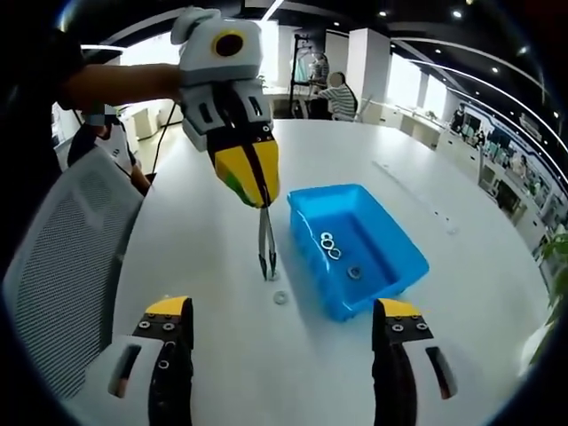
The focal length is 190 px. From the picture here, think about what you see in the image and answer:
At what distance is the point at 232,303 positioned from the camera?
181 mm

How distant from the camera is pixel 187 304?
0.128m

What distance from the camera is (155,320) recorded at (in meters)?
0.095

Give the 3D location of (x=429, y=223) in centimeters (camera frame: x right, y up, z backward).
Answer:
(29.0, -1.2, -29.5)

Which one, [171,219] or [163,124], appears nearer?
[171,219]

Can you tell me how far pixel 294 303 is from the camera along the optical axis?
18.6cm

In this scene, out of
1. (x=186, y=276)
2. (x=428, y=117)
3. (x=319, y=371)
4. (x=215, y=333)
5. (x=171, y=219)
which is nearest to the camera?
(x=319, y=371)

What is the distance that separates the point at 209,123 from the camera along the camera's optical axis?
4.85 inches

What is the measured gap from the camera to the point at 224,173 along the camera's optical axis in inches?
4.95

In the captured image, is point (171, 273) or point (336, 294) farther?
point (171, 273)

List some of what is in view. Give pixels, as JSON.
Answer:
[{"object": "tweezers", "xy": [263, 240]}]

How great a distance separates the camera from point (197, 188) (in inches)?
13.16

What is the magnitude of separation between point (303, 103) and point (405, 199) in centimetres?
216.7

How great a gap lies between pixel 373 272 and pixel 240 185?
0.192m

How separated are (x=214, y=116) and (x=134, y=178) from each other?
90.8cm

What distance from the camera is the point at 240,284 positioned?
0.200 m

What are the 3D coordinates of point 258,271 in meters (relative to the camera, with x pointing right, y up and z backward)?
(-0.031, -0.064, -0.215)

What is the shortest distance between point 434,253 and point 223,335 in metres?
0.328
